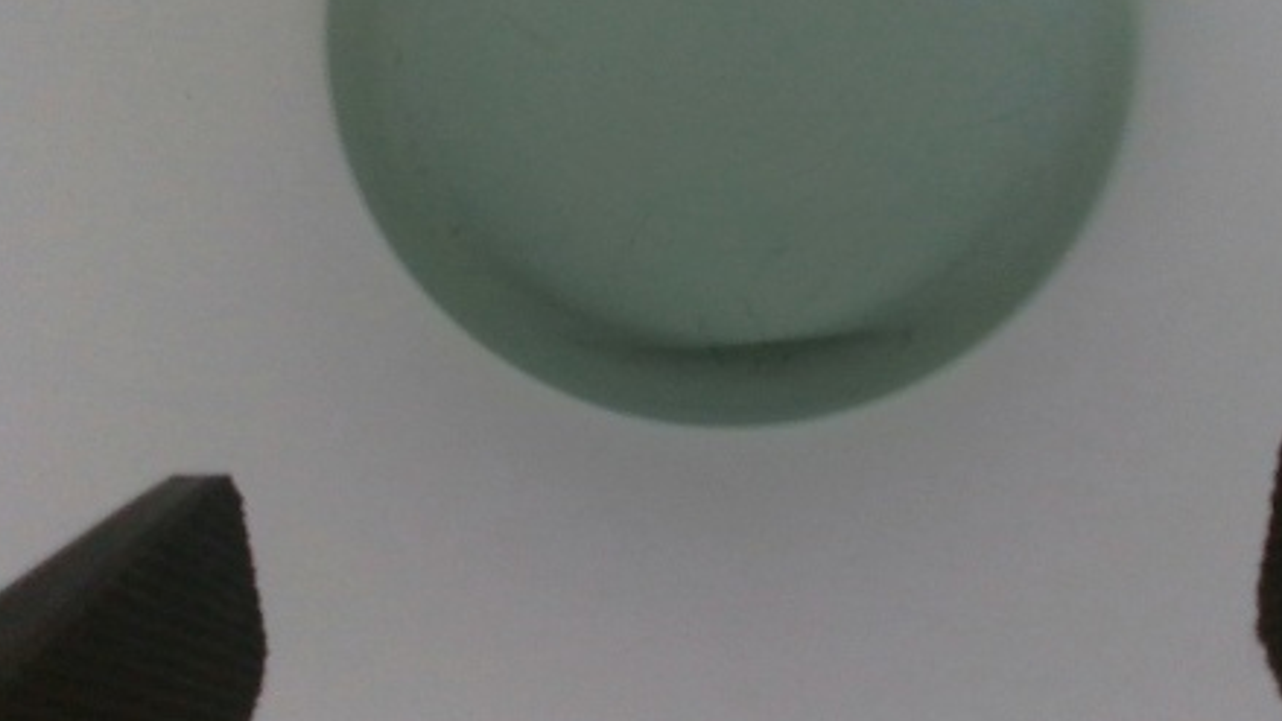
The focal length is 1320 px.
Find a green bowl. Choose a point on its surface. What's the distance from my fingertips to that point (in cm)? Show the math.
Where the fingertips would meet: at (756, 551), depth ≈ 11.9 cm
Green bowl: at (737, 4), depth ≈ 32.0 cm
Ahead = object depth - fingertip depth = 32.0 - 11.9 = 20.1 cm
Right of the fingertips ≈ 0.2 cm
Down from the fingertips ≈ -8.4 cm
Distance = √(ahead² + right² + down²) = √(20.1² + 0.2² + (-8.4)²) = 21.8 cm
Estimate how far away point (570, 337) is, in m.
0.306
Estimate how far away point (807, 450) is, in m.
0.313
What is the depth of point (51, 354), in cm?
31.8
